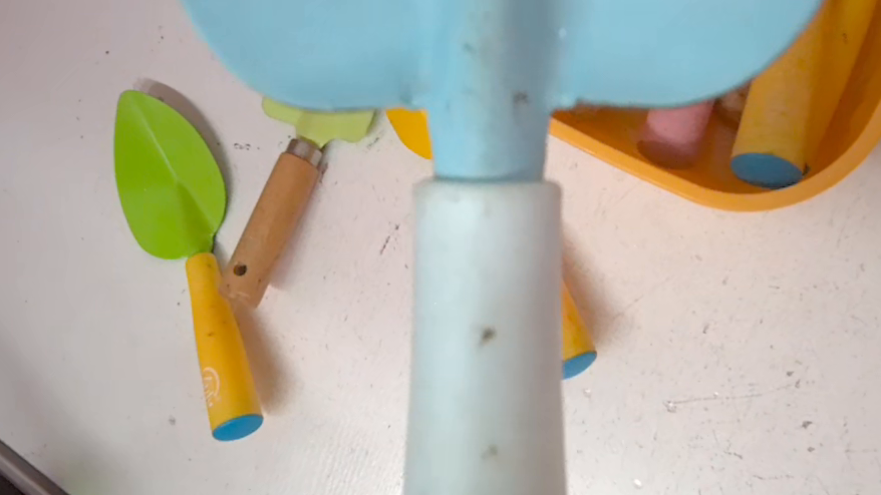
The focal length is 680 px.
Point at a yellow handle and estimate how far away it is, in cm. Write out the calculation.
Pixel: (218, 337)
Opposite edges: (205, 253), (239, 438)
Size in the image = √((239 − 205)² + (438 − 253)²) = 188 px
Actual size ≈ 10.1 cm
Distance = focal length × actual size ÷ size in the image = 680 × 10.1 ÷ 188 = 36.5 cm
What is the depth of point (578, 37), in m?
0.082
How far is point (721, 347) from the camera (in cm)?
30.4
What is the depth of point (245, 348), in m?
0.370
